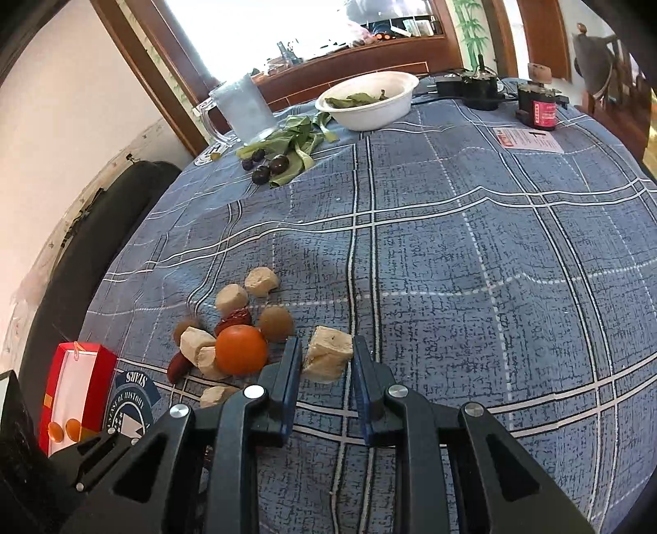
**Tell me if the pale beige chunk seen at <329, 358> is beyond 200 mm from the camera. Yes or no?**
no

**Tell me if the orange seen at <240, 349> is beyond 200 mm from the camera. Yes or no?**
no

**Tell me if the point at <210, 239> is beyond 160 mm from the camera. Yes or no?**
yes

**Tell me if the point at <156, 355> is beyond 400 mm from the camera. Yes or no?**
no

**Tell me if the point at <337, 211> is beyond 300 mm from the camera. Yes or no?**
no

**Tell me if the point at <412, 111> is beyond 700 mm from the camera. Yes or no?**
no

